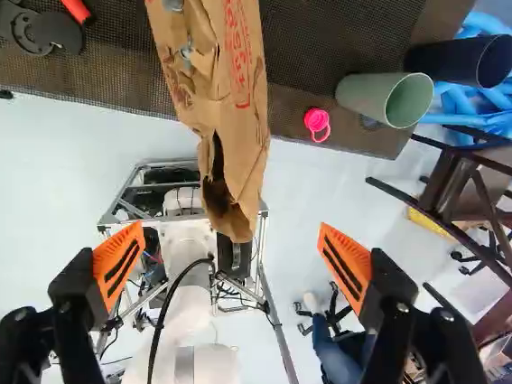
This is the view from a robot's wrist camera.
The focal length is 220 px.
Input: A sideways reach starts at the green cup near (x=382, y=99) and ends at the dark cup near (x=462, y=67). Which image direction is that, right or left?
Output: Right
Input: After the green cup near (x=382, y=99) and the dark cup near (x=462, y=67) trade places, the dark cup near (x=462, y=67) ends up on which side of where it started in the image, left or right?
Output: Left
